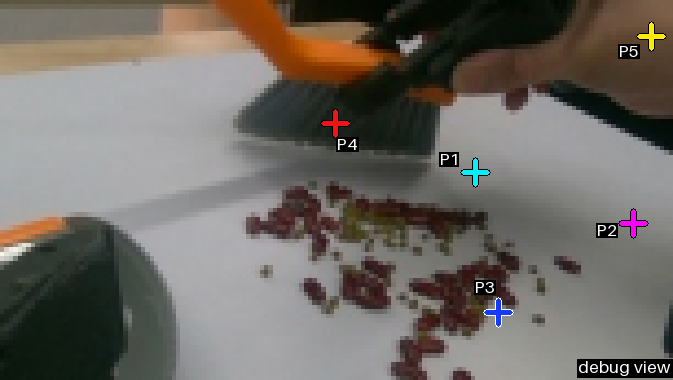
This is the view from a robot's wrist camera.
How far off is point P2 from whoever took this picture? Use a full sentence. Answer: The distance from the camera to point P2 is 40.8 cm.
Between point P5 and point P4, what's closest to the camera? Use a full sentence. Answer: Between point P5 and point P4, the one that comes first in depth is point P5.
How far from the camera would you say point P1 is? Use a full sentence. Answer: Looking through the camera, point P1 is about 41.9 cm away.
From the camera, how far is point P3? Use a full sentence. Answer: In camera coordinates, point P3 has a depth of 28.2 cm.
